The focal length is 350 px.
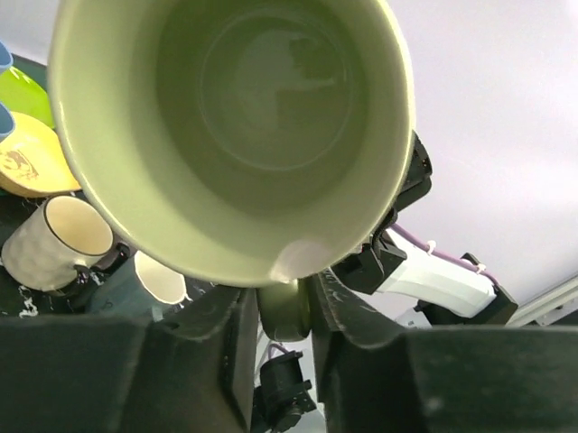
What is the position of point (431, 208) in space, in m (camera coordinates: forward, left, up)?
(0.751, -0.301, 0.024)

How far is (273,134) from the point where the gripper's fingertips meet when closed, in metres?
0.059

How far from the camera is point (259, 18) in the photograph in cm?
14.3

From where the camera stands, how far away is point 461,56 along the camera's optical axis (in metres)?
0.686

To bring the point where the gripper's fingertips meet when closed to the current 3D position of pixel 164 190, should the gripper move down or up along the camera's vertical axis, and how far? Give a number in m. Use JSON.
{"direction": "up", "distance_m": 0.029}

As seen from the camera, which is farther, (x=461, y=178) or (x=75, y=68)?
(x=461, y=178)

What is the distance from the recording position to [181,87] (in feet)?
0.457

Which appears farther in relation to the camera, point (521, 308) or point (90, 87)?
point (521, 308)

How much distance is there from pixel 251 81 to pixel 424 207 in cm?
67.2

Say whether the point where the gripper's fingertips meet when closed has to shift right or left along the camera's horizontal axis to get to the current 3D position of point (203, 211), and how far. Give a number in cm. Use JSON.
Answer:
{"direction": "left", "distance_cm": 3.0}

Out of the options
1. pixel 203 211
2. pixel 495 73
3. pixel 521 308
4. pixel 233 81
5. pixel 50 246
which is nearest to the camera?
pixel 203 211

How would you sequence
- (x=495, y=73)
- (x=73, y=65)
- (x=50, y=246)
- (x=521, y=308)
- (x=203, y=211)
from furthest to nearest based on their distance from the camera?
(x=521, y=308) → (x=495, y=73) → (x=50, y=246) → (x=203, y=211) → (x=73, y=65)

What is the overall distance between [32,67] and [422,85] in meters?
0.779

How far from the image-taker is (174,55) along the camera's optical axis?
13.0 cm

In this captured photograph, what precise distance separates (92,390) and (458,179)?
800mm

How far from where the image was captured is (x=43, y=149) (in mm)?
548

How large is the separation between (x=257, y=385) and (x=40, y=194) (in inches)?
16.05

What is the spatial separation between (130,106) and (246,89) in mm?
55

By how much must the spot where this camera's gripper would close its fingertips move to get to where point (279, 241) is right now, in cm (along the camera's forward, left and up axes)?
(-2.8, 0.2, 1.2)

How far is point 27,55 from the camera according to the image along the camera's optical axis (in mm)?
706

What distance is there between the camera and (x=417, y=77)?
704 mm

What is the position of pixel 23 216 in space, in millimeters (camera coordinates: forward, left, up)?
(460, 352, 5)

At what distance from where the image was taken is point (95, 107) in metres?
0.102

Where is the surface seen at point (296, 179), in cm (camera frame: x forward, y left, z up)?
(15.3, -0.3, 1.8)

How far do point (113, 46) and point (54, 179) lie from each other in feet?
1.748

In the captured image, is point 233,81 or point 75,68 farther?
point 233,81

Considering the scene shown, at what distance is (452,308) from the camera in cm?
43.6
